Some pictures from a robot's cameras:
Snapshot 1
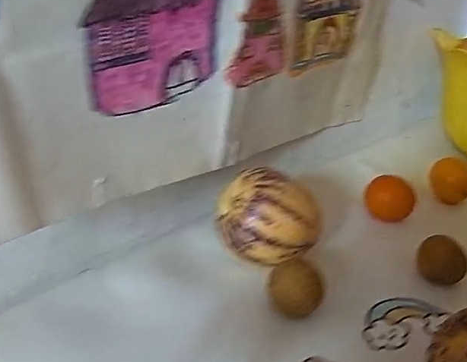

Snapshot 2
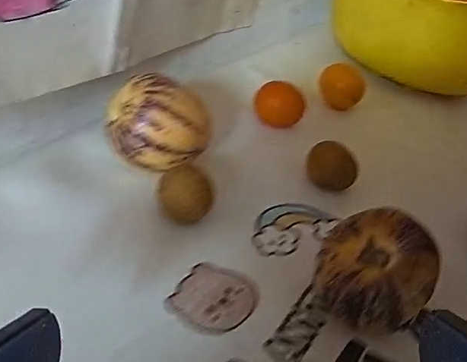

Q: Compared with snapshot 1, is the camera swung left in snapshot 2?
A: No
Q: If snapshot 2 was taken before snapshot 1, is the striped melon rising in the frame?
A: No
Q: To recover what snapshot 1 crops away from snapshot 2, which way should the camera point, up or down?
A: Down
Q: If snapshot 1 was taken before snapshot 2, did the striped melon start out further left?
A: No
